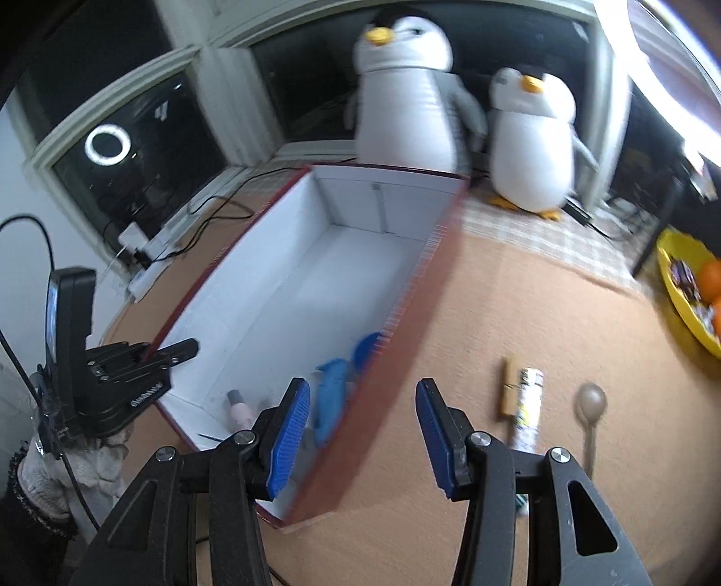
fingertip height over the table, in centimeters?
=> The tips are 11.4 cm up.
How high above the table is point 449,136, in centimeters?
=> It's 9.4 cm up.
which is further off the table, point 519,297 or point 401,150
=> Point 401,150 is higher.
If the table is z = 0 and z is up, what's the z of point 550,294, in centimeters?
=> Its height is 0.0 cm.
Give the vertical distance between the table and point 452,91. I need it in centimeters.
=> Its height is 15.7 cm.
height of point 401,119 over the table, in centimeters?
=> Its height is 12.3 cm.
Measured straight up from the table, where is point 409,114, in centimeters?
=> Its height is 13.0 cm.
